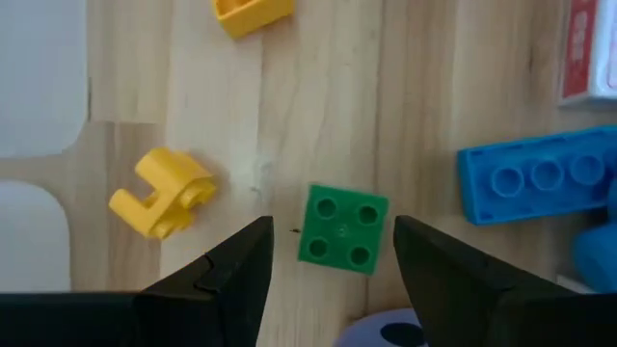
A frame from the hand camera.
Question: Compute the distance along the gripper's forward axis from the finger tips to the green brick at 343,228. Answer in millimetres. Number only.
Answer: 15

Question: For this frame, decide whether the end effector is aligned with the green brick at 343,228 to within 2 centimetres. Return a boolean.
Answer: true

